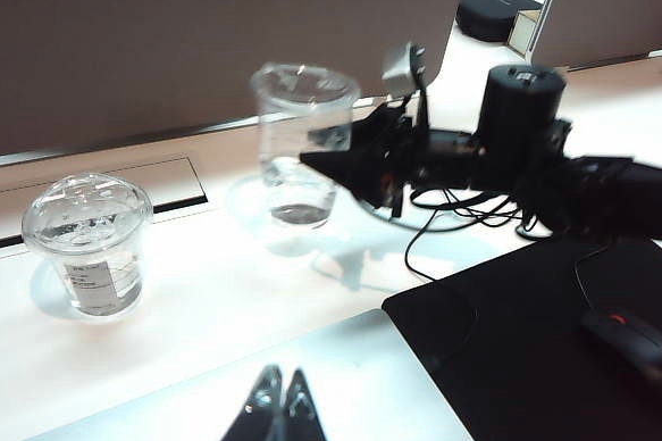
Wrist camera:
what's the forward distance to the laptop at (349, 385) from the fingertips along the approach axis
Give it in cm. 22.4
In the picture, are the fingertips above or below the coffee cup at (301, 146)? Below.
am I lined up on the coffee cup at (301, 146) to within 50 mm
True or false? False.
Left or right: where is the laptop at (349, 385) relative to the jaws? right
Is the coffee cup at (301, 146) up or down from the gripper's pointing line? down
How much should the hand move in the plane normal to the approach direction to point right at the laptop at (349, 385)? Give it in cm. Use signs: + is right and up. [1.8, -27.1]
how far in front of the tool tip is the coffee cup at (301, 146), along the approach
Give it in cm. 34.7
